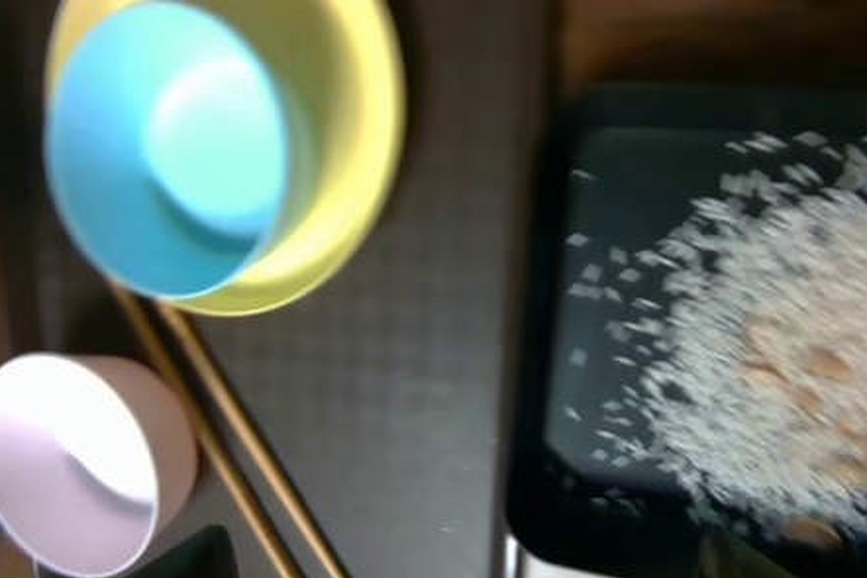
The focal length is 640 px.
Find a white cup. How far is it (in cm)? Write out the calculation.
Position in the image: (81, 433)
Edge pixels: (3, 528), (154, 377)
Apparent span = √((154 − 3)² + (528 − 377)²) = 214 px
Physical span ≈ 11.9 cm
Depth = focal length × physical span / apparent span = 640 × 11.9 / 214 = 35.6 cm
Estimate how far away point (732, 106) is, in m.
0.240
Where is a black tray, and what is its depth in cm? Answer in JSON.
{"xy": [601, 520], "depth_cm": 28.6}
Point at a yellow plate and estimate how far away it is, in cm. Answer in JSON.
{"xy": [326, 40], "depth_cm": 27.9}
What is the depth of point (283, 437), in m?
0.331
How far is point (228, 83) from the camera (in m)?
0.297
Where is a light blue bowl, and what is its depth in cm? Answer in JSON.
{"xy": [169, 159], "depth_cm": 31.4}
